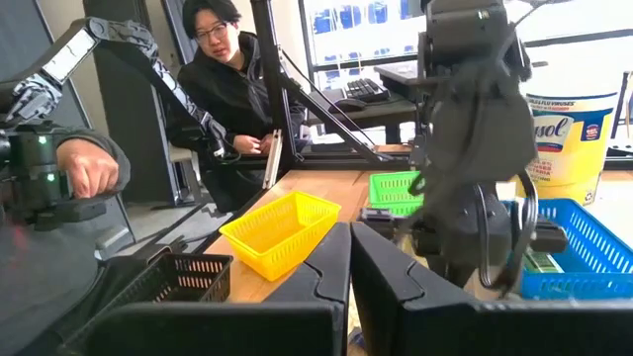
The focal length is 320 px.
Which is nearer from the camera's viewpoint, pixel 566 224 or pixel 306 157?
pixel 566 224

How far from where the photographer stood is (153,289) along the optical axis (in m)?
0.417

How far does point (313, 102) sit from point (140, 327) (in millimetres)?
730

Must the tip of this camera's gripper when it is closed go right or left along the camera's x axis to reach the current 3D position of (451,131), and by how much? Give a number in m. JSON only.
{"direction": "right", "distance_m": 0.075}

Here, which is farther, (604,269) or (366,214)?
(604,269)

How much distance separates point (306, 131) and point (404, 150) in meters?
0.255

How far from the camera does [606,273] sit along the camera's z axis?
30.0 centimetres

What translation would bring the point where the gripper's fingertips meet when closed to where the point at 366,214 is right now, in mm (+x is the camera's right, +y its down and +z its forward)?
(30, 15, 194)

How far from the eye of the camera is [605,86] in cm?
40.8

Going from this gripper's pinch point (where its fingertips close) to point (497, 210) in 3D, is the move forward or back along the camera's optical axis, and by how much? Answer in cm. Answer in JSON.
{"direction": "forward", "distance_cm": 13.2}

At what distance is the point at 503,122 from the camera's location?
20.7 centimetres

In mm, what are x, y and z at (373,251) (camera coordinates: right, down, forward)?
(13, 18, 81)

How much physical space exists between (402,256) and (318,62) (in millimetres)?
3653

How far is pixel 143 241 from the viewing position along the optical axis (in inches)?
89.83

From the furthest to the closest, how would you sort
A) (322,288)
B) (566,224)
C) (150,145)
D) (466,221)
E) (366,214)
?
(150,145) > (566,224) > (366,214) > (466,221) > (322,288)

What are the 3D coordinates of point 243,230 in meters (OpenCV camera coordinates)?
(-0.118, 0.079, 0.481)

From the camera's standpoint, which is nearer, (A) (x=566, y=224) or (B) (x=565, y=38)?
(A) (x=566, y=224)

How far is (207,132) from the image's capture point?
87.9 centimetres

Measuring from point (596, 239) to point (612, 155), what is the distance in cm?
36.6

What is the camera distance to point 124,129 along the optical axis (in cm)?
269.5

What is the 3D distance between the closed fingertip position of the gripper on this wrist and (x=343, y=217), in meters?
0.469

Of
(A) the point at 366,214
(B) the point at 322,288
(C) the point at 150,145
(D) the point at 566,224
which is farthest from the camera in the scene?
(C) the point at 150,145

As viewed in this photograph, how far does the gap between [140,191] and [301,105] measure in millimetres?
2612

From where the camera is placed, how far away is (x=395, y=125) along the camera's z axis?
107.1 centimetres

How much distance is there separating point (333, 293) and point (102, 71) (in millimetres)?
3230

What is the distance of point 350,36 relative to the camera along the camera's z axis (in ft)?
10.921

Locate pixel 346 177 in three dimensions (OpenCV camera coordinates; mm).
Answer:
(54, -1, 733)
